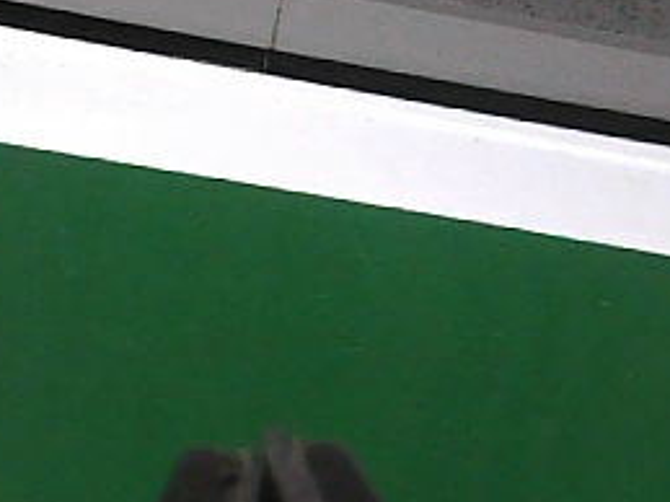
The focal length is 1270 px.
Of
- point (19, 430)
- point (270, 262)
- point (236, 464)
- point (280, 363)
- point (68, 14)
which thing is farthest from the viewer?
point (68, 14)

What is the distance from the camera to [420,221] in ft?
1.43

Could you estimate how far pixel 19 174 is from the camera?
1.351ft

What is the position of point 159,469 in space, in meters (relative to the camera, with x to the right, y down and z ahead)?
(-0.047, 0.058, 0.336)

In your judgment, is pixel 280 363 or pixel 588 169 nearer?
pixel 280 363

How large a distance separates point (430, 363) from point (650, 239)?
8.78 inches

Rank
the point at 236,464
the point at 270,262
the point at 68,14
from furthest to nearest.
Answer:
the point at 68,14
the point at 270,262
the point at 236,464

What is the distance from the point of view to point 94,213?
0.41 meters

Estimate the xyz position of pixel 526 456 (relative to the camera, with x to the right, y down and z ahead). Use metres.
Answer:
(0.054, 0.058, 0.365)

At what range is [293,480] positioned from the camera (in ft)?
0.35

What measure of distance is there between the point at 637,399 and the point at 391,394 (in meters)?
0.08

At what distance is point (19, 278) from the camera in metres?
0.38

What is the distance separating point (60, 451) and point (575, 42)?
1.176 ft

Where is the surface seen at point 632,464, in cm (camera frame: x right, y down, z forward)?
(8.5, 6.1, 37.1)

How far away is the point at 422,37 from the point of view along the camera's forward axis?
0.60 m

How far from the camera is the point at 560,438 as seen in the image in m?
0.37

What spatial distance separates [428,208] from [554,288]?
0.15 m

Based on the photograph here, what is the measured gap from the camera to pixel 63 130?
55.0 cm

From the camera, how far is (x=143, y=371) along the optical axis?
0.36 metres

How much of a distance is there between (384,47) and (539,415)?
27.8 cm

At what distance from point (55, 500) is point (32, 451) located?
0.02 meters

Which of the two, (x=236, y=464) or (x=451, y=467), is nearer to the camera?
(x=236, y=464)

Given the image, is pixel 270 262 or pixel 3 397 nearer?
pixel 3 397
